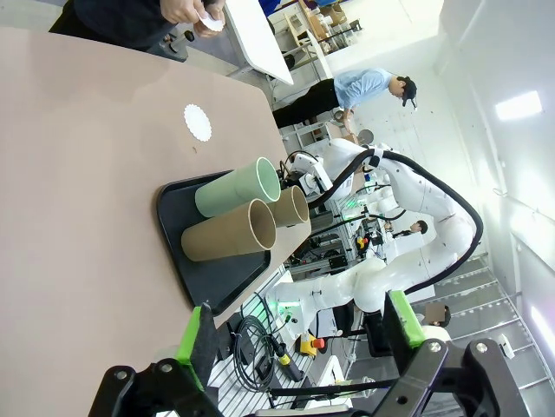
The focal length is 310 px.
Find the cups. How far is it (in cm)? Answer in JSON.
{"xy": [238, 190], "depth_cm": 57.5}
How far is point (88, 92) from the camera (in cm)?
43.2
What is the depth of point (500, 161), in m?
3.68
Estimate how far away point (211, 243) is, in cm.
52.5
